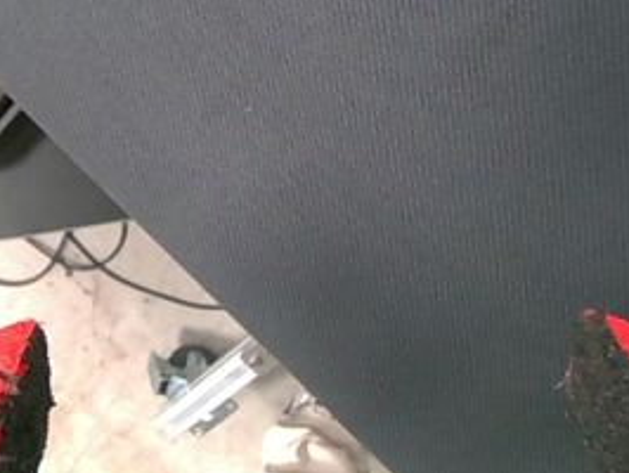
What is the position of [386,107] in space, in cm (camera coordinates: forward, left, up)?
(16.8, -1.3, 2.4)

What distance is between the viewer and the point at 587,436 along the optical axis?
10.3 cm

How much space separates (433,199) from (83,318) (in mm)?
1347

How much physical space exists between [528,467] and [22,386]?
139mm

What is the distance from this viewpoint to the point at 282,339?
7.79 inches

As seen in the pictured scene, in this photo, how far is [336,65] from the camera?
0.166 meters

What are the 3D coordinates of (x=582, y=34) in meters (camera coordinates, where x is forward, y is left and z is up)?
(0.154, -0.045, 0.034)

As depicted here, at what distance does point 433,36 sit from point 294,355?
7.6 centimetres

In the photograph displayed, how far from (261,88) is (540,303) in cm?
6.7

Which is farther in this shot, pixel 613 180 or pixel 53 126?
pixel 53 126

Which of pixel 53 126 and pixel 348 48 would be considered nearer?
pixel 348 48

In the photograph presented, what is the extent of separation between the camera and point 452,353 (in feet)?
0.623

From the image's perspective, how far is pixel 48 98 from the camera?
18.3cm

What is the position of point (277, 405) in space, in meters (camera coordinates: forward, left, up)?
(1.433, 0.060, -0.254)

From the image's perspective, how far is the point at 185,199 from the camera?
0.187 meters

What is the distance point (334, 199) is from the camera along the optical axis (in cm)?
17.9

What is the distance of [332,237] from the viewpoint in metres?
0.184

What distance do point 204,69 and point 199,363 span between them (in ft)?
4.052

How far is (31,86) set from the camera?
0.182m
